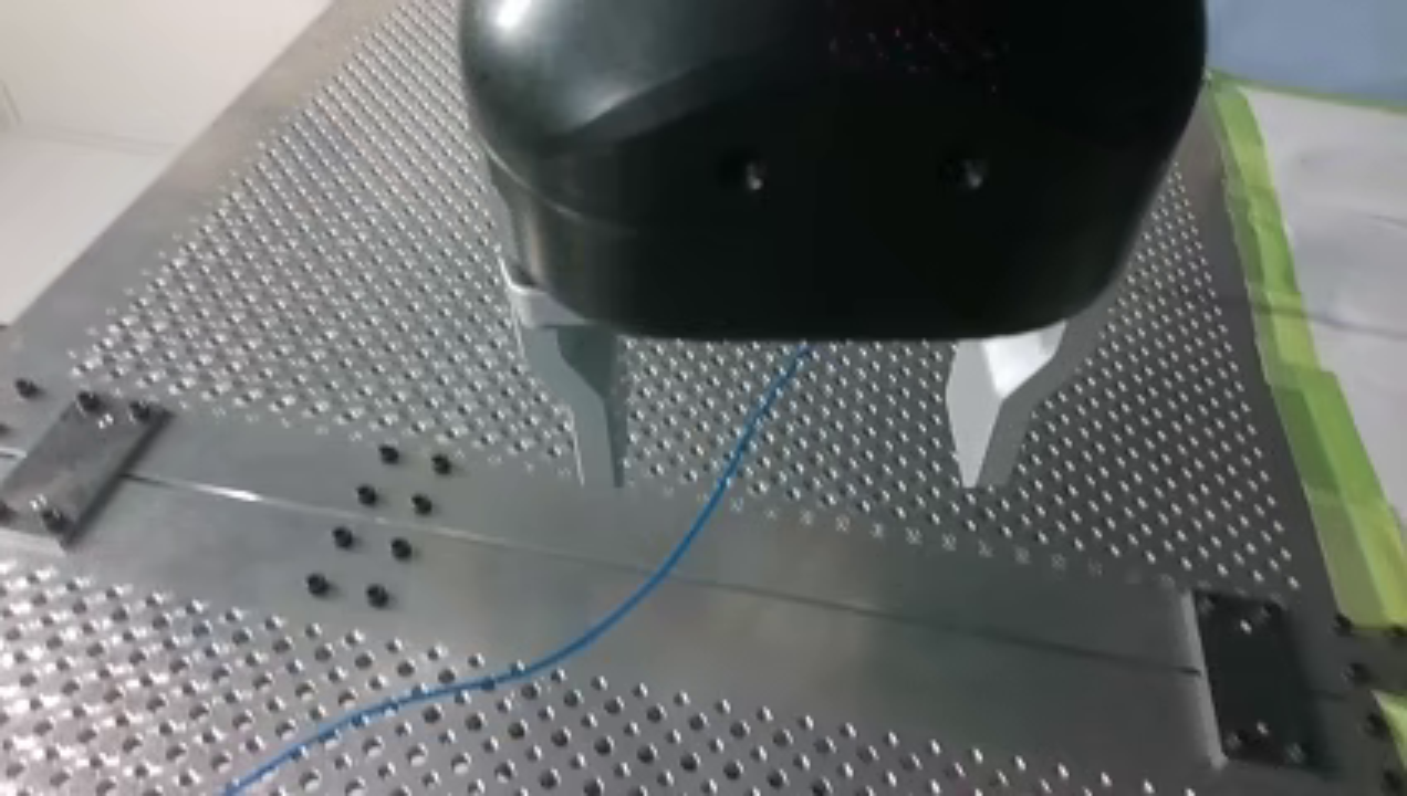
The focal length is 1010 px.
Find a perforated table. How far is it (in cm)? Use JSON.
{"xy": [333, 283], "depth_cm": 66.2}
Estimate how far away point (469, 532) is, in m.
0.534
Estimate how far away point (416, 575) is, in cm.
51.3
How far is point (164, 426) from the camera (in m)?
0.565
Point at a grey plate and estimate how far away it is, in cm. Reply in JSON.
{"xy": [84, 456], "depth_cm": 54.1}
